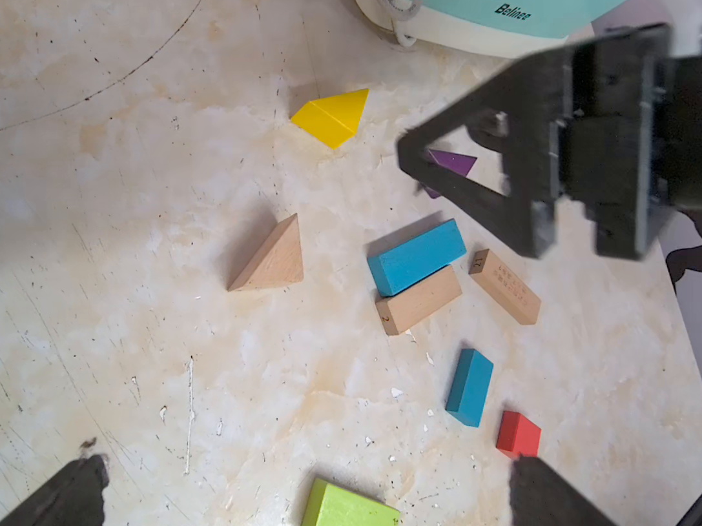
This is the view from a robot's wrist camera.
the red block left or right of hand:
right
TCP to the red block along tool axis:
0.184 meters
